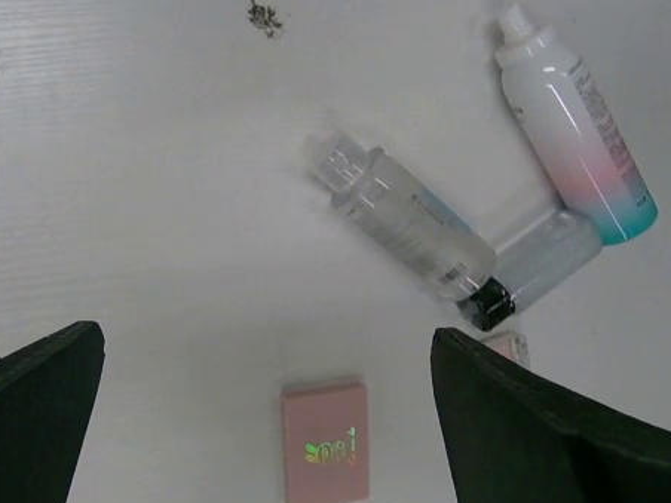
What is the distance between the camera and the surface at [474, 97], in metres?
~0.357 m.
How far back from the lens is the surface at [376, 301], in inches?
~13.8 in.
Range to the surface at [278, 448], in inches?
~13.3 in.
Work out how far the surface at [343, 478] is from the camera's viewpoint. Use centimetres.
~34.8 cm.
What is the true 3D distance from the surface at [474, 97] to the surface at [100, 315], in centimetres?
~24.9 cm.
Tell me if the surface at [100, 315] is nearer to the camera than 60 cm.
Yes.
